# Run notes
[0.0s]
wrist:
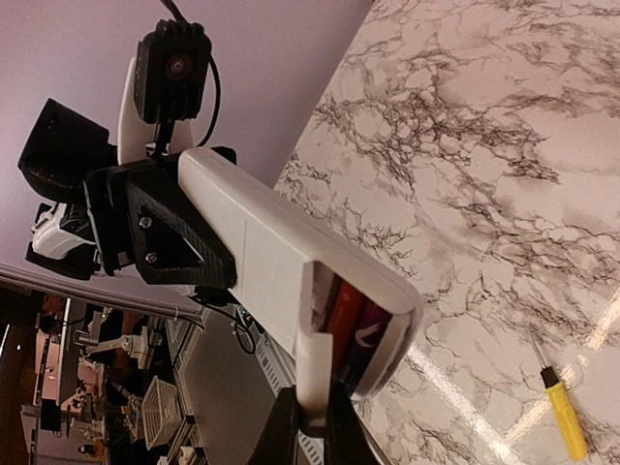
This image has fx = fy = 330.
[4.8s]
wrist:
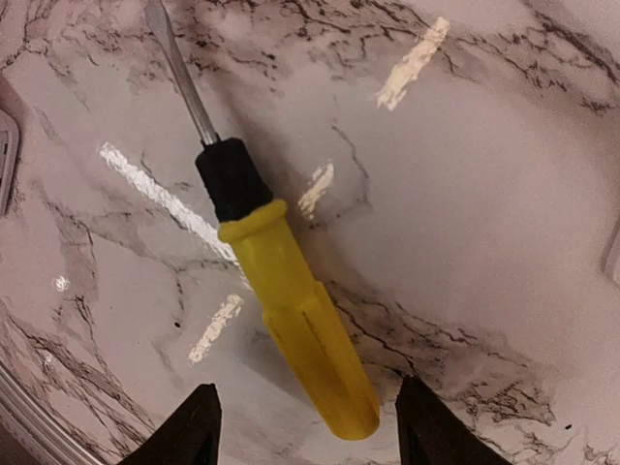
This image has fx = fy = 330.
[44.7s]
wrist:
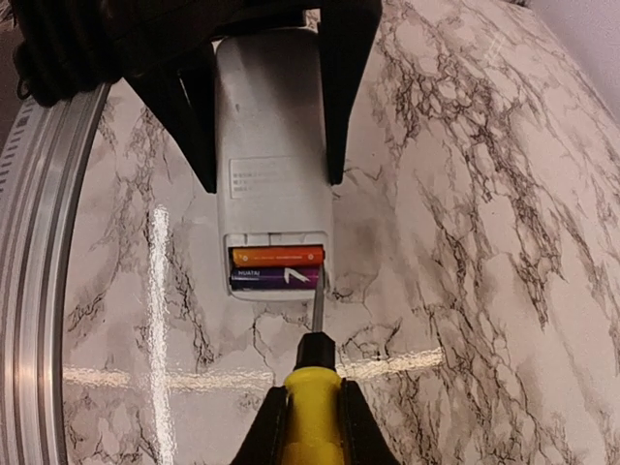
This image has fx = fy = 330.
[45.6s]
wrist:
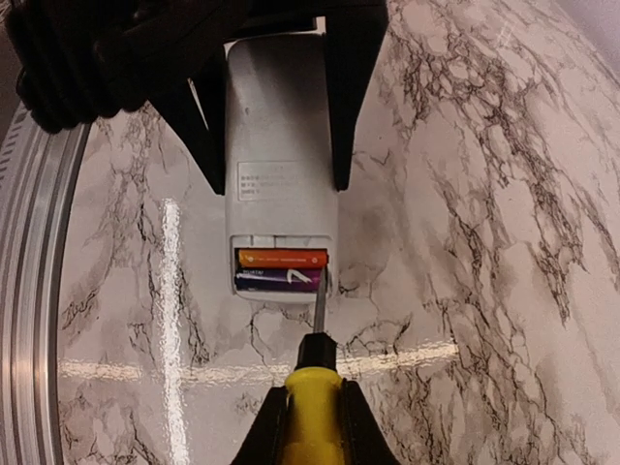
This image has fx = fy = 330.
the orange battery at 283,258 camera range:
15.6 centimetres
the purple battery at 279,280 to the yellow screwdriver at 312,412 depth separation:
8.0 centimetres
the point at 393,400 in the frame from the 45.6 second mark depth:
18.3 centimetres
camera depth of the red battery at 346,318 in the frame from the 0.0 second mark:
9.4 centimetres
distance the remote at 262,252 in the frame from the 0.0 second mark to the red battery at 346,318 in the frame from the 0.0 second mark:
4.0 centimetres
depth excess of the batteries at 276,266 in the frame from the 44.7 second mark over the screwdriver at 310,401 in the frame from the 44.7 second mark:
7.3 centimetres
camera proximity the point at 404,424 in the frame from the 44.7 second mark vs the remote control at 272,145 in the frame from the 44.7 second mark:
The remote control at 272,145 in the frame from the 44.7 second mark
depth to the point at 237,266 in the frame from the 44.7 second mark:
15.7 centimetres
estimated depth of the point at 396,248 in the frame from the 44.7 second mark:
24.3 centimetres
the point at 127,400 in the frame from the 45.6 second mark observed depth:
18.0 centimetres
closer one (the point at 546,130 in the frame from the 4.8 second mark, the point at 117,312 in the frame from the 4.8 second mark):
The point at 546,130 in the frame from the 4.8 second mark
